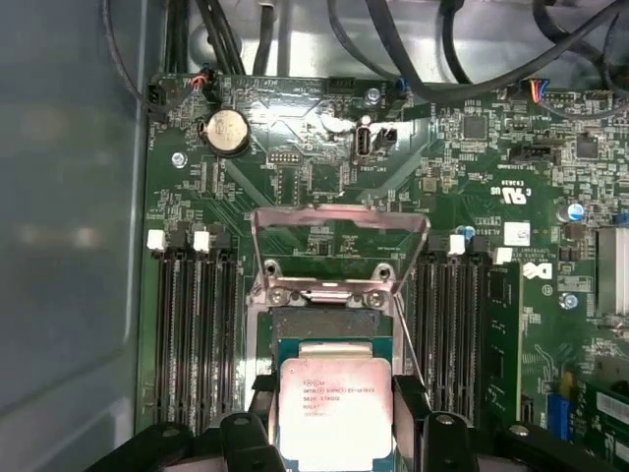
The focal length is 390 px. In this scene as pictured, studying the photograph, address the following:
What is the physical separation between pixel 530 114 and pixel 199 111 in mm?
168

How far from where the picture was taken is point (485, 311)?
0.187 meters

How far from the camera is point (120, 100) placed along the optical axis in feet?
0.552

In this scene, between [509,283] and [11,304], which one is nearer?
[11,304]

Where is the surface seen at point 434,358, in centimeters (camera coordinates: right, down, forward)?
(5.9, 5.7, 18.9)

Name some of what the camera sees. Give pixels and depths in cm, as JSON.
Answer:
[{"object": "open socket", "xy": [323, 328], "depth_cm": 15.3}, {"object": "cpu", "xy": [333, 405], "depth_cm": 14.2}]

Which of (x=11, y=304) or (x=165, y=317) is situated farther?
(x=165, y=317)

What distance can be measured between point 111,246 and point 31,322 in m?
0.053

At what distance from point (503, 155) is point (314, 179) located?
0.096m

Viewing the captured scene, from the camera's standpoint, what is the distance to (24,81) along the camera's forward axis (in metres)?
0.111

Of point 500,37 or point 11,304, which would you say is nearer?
point 11,304

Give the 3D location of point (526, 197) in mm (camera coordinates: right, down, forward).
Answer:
(107, -22, 195)

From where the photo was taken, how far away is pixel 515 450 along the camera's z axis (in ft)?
0.319

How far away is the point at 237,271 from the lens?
0.625 feet

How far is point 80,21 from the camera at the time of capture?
0.137m

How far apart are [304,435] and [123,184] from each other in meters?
0.131

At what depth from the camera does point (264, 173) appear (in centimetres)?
19.3

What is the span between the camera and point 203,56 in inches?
8.24
